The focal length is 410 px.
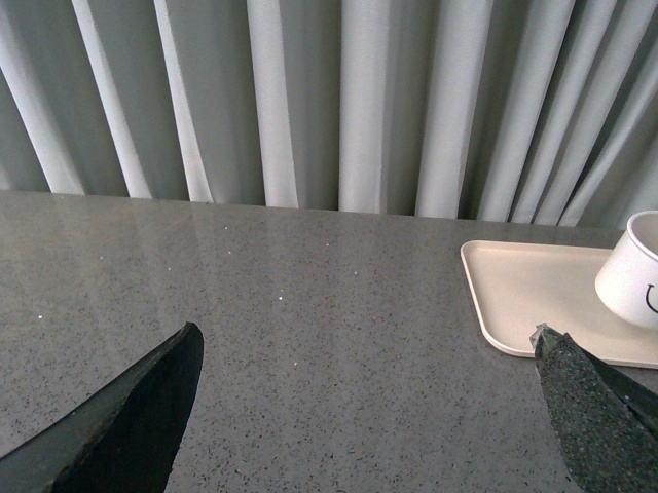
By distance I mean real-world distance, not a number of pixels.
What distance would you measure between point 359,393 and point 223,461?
128 mm

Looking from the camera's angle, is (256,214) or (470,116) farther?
(256,214)

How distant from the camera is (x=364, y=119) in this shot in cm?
59.8

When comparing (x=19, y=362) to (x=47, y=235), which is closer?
(x=19, y=362)

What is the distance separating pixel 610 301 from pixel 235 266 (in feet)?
1.428

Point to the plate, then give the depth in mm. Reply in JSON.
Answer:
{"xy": [514, 293], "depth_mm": 506}

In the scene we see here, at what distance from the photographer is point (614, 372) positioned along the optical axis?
8.1 cm

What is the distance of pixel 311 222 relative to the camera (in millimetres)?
671

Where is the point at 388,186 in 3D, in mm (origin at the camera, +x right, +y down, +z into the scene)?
(99, -110, 683)

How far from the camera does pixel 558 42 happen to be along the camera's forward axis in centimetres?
50.6

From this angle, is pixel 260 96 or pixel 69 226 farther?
pixel 69 226

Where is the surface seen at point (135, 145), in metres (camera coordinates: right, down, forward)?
(-0.317, -0.176, 0.669)

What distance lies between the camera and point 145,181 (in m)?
0.713

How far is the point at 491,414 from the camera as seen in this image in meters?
0.356

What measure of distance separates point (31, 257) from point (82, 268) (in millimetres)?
93

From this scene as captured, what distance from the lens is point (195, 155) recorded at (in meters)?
0.659

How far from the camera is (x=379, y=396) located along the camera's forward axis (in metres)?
0.371

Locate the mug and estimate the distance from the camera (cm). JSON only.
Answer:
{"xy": [632, 271], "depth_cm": 38.2}

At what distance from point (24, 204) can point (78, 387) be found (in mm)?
508
